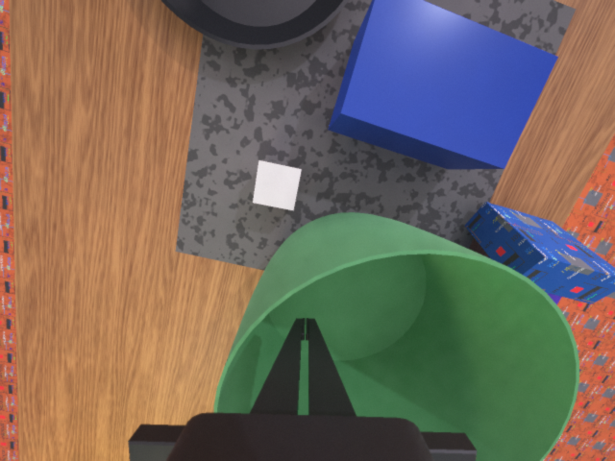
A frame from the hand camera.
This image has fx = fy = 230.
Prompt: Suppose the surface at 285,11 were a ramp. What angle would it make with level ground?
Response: 0°.

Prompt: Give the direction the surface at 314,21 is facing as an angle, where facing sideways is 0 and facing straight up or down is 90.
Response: 50°.

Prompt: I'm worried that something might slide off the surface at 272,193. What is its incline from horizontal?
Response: 0°.

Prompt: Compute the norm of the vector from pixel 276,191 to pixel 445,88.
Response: 13.8 cm.

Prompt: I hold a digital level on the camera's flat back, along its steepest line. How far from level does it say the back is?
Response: 15°.

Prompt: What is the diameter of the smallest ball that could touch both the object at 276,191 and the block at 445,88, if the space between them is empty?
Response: 4.4 cm.

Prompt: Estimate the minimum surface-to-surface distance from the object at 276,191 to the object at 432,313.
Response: 1.9 cm.

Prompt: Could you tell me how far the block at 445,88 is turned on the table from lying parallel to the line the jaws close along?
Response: 15°.

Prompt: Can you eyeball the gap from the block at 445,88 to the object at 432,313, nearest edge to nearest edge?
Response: 5.8 cm.

